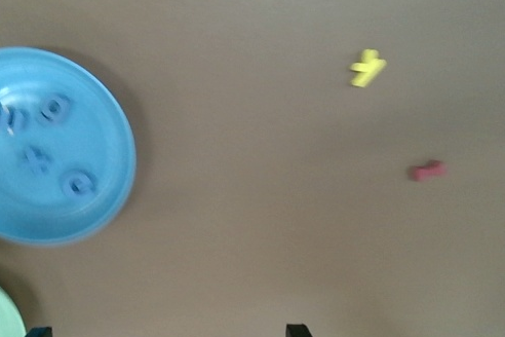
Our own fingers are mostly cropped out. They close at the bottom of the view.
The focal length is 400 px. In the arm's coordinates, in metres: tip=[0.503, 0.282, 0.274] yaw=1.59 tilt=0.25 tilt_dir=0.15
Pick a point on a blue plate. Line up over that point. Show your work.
Blue plate: at (31, 145)
Where the gripper would land: (173, 153)
Offset right in the image ≈ -0.147 m
Offset up in the image ≈ 0.014 m
Image right, in the arm's axes = (cos(yaw), sin(yaw)) = (cos(1.59), sin(1.59)) = (-0.019, 1.000)
Image up, in the arm's axes = (-sin(yaw), cos(yaw)) = (-1.000, -0.019)
Move = offset right * image right + offset up * image up = -0.147 * (-0.019, 1.000) + 0.014 * (-1.000, -0.019) = (-0.011, -0.147) m
Goal = tip + move = (0.503, 0.282) + (-0.011, -0.147) = (0.492, 0.135) m
Length of the move = sqrt((-0.011)^2 + (-0.147)^2) = 0.147 m
Already lined up (within 0.02 m)? 0.147 >= 0.02, so no
